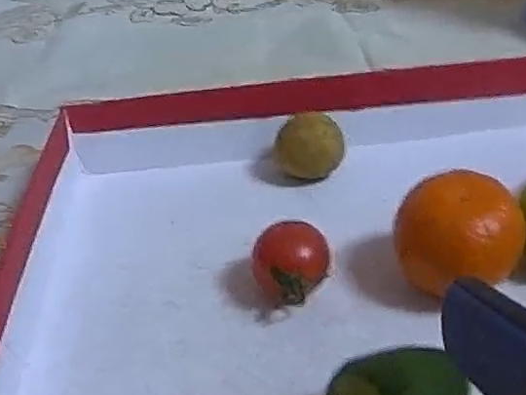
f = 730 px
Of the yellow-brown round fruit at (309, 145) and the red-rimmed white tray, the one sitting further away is the yellow-brown round fruit.
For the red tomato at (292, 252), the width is 1.0 in.
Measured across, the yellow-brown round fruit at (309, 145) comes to 1.2 in.
